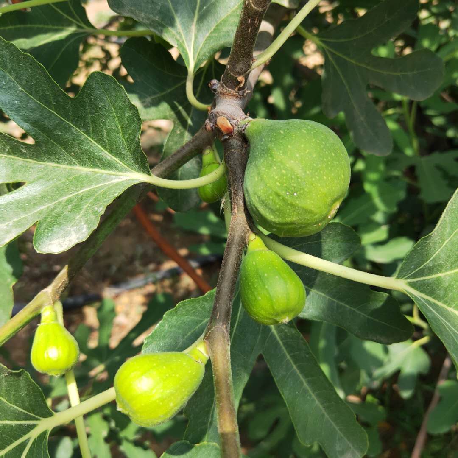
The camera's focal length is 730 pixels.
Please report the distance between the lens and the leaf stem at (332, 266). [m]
0.289
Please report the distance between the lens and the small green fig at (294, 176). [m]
0.278
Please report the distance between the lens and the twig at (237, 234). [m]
0.283
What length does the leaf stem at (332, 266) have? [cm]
6.2
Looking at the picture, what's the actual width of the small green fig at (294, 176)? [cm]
4.5
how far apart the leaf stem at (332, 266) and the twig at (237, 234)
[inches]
1.6
